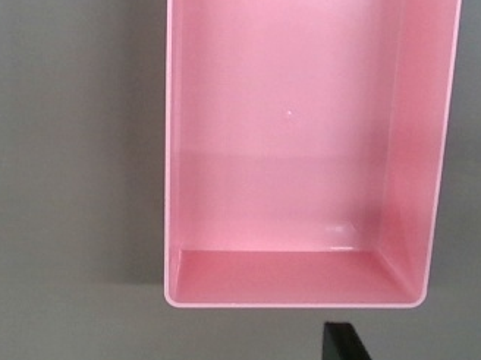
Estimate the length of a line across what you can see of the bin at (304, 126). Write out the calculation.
Physical size ≈ 26.2 cm
Edge pixels: (166, 122), (446, 127)
Size in pixels = √((446 − 166)² + (127 − 122)²) = 280 px
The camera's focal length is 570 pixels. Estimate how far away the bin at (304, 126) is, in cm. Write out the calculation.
Depth = focal length × physical size / size in pixels = 570 × 26.2 / 280 = 53.3 cm
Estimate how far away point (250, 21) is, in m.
0.559
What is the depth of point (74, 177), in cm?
58.7
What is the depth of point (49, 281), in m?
0.611
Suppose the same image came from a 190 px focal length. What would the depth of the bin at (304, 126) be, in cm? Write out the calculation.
Depth = focal length × physical size / size in pixels = 190 × 26.2 / 280 = 17.8 cm
